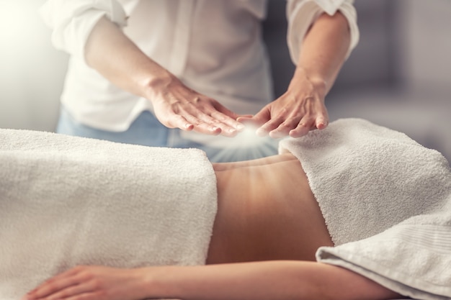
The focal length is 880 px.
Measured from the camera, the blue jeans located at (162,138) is 1.73 m away.
